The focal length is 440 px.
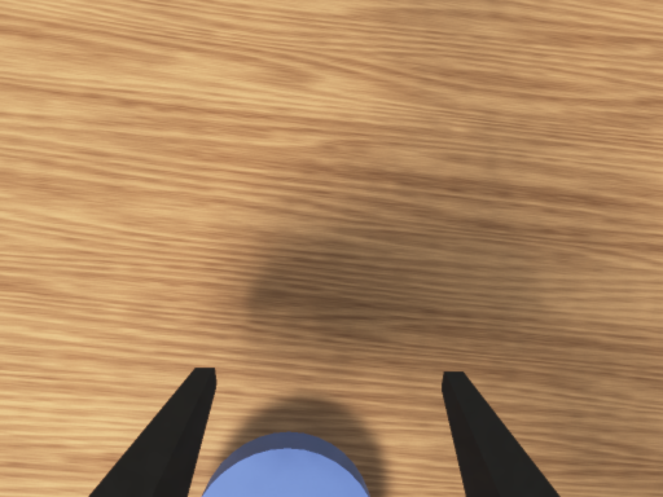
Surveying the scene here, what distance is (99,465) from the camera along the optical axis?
0.17 metres

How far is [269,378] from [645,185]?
18.5 cm

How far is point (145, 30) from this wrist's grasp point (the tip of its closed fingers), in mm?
163

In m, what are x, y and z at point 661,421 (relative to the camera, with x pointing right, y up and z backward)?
(0.139, -0.073, -0.184)

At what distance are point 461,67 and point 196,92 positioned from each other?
117 mm

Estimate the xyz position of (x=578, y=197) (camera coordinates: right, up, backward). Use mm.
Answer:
(109, 23, -193)

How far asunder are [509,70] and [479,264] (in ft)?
0.29

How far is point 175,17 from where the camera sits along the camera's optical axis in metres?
0.19

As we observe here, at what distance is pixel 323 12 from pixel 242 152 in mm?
73

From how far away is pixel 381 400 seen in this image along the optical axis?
0.18m

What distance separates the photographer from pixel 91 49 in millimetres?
185

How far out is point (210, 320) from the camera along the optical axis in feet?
0.58

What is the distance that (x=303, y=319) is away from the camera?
0.18 metres

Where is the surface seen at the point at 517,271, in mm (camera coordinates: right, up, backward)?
(80, -10, -187)

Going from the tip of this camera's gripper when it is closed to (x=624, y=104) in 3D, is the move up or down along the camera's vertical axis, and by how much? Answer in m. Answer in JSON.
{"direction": "up", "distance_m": 0.109}

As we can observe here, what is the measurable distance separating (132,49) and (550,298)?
20.8 cm

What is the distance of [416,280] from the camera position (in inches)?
7.23

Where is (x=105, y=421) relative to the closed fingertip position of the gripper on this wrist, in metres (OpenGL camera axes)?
(-0.087, -0.025, -0.025)

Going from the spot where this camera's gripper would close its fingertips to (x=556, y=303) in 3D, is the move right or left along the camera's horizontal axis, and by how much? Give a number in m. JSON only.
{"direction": "right", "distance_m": 0.097}

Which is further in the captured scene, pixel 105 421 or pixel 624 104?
pixel 624 104

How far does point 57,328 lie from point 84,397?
29 mm

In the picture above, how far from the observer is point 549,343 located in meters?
0.18

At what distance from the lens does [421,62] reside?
19.4 centimetres
